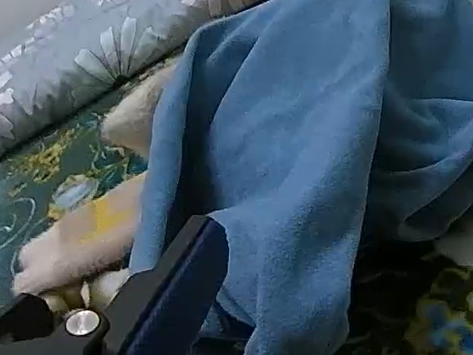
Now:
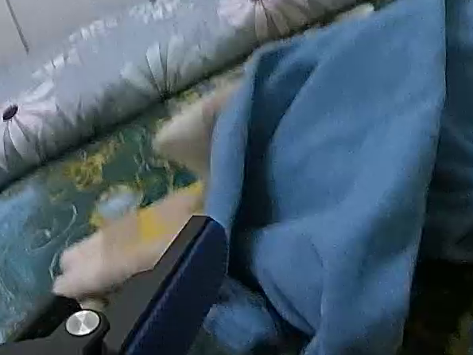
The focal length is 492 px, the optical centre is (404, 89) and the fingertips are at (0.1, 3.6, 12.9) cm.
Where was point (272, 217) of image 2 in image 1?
[211, 203]
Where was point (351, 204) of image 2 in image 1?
[289, 186]
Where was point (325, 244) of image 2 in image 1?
[260, 231]
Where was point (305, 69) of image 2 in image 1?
[246, 44]
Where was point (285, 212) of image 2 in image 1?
[225, 198]
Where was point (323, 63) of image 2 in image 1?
[263, 37]
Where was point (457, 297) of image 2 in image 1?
[414, 279]
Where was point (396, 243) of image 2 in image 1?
[335, 227]
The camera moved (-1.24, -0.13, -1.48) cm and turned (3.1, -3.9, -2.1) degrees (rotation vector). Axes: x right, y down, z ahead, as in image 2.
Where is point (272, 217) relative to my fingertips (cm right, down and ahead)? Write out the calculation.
In image 1: (211, 203)
Lens distortion: too large to triangulate
Depth by eye ≈ 24.4 cm
Right of the camera ≈ -6.9 cm
Down from the camera ≈ 6.7 cm
From the fingertips = (right, down, depth) - fingertips = (-6.9, 6.7, 24.4) - (0.1, 3.6, 12.9) = (-7.0, 3.1, 11.5) cm
Between the fingers? no
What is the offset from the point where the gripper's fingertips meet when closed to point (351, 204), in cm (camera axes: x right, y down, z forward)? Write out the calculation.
In image 1: (289, 186)
Lens distortion: small
Without the rotation = (289, 186) rotated by (-3.1, 3.9, 2.1) degrees = (319, 209)
Disparity in x = 319 - 351 = -32 px
Pixels from centre = 319 - 404 = -85 px
Depth = (focal length · move right - pixels from centre · move ahead) / disparity = (492 · (-1.24) - (-85) · (-1.48)) / (-32) = (-610.08 - 125.8) / (-32) = -735.88 / (-32) = 23.0 cm
Right of the camera ≈ -2.6 cm
Down from the camera ≈ 5.5 cm
From the fingertips = (right, down, depth) - fingertips = (-2.6, 5.5, 23.0) - (0.1, 3.6, 12.9) = (-2.7, 1.9, 10.1) cm
Between the fingers? no
